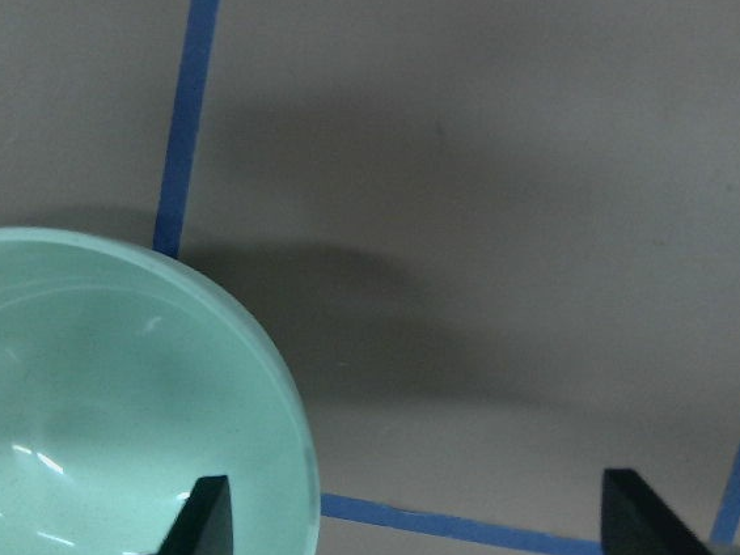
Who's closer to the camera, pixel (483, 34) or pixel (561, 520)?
Pixel (483, 34)
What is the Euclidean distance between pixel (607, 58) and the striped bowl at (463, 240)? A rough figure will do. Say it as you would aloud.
Not in the image
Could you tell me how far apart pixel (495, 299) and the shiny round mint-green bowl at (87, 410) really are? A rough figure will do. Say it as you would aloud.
Sixteen centimetres
